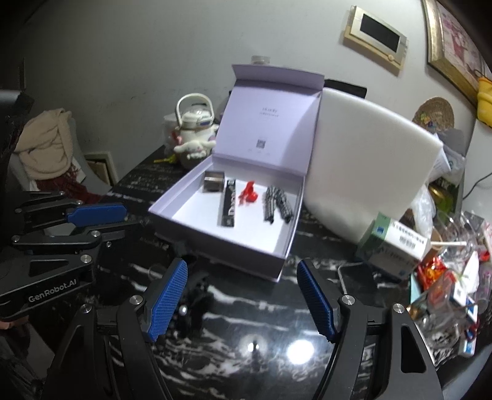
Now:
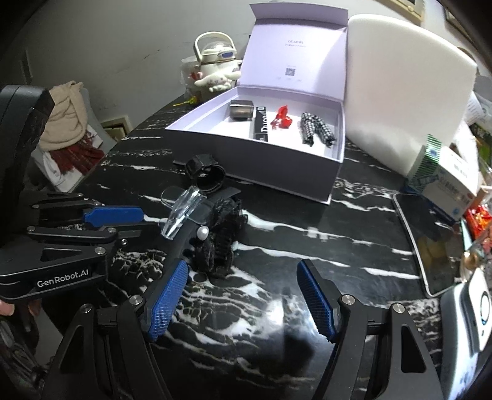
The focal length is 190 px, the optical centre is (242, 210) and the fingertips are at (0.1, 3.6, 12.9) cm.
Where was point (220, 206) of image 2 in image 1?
[194, 286]
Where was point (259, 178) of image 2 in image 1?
[224, 261]
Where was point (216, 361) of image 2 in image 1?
[195, 389]
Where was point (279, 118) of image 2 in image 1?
[246, 194]
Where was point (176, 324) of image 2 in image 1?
[167, 366]
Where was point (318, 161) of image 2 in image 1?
[268, 256]
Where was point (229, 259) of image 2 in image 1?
[201, 324]
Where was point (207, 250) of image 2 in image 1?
[186, 317]
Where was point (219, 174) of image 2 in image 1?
[193, 259]
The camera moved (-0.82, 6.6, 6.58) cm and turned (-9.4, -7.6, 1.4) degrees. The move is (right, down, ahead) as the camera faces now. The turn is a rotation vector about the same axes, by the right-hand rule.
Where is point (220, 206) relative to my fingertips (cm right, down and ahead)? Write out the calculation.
In image 1: (194, 286)
Lens distortion: too large to triangulate
Depth ≈ 15.5 cm
Right of the camera = (x - centre x) * depth / focal length = (220 - 242) * 15.5 / 190 = -1.8 cm
Down from the camera = (y - centre y) * depth / focal length = (206 - 210) * 15.5 / 190 = -0.3 cm
Offset = (right, down, depth) - fingertips = (-1.8, -0.3, 15.5) - (0.1, 3.6, 12.9) = (-1.9, -3.9, 2.6) cm
Between the fingers? no
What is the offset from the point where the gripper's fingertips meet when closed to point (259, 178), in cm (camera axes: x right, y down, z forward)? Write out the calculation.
In image 1: (224, 261)
Lens distortion: small
Without the rotation = (224, 261) rotated by (9.4, 7.6, -1.4) degrees = (250, 229)
Shift in y = 229 - 178 = 51 px
Pixels from centre = 229 - 210 = 19 px
Depth = (focal length * move down - pixels from centre * move ahead) / shift = (190 * 6.6 - 19 * 6.58) / 51 = (1254 - 125.02) / 51 = 1128.98 / 51 = 22.1 cm
Right of the camera = (x - centre x) * depth / focal length = (259 - 242) * 22.1 / 190 = 2.0 cm
Down from the camera = (y - centre y) * depth / focal length = (178 - 210) * 22.1 / 190 = -3.7 cm
Offset = (right, down, depth) - fingertips = (2.0, -3.7, 22.1) - (0.1, 3.6, 12.9) = (1.9, -7.3, 9.2) cm
Between the fingers? no
